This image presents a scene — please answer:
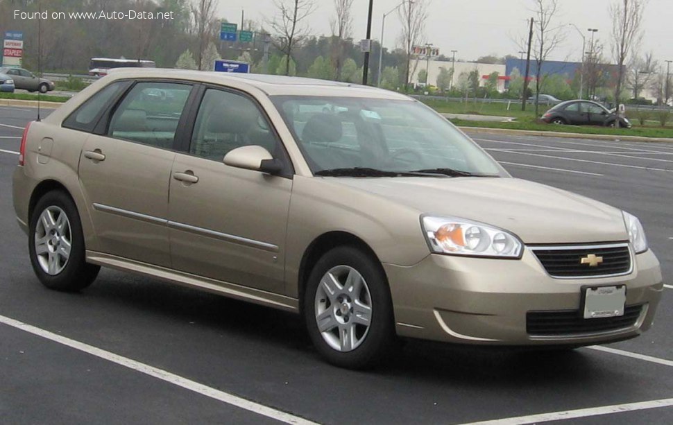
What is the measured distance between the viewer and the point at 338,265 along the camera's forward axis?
598 cm

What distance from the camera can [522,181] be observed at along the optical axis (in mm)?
6949

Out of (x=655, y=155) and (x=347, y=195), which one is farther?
(x=655, y=155)

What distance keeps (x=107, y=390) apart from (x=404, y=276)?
155 cm

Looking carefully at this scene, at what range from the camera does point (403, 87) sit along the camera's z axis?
7544cm

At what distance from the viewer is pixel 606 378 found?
243 inches

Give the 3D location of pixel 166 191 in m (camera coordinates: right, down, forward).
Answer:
(-1.05, -0.13, 6.96)

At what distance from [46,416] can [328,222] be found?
1833 mm

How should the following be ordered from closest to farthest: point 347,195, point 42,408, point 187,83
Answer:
point 42,408 → point 347,195 → point 187,83

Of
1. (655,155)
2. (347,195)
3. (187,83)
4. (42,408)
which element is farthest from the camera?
(655,155)

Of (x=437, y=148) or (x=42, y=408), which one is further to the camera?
(x=437, y=148)

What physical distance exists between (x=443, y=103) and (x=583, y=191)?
175ft

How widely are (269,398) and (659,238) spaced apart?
814 centimetres

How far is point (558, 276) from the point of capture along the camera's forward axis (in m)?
5.64

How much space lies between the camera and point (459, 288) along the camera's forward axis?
18.0 feet

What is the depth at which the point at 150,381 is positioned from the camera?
18.3 feet

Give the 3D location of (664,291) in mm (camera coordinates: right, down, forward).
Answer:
(2623, 633, 9047)

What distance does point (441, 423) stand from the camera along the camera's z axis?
506cm

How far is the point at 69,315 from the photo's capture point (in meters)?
7.11

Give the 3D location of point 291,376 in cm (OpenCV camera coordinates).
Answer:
(-23, 85, 584)

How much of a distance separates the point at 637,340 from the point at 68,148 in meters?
4.00

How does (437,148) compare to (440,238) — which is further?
(437,148)

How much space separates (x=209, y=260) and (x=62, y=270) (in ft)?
4.92
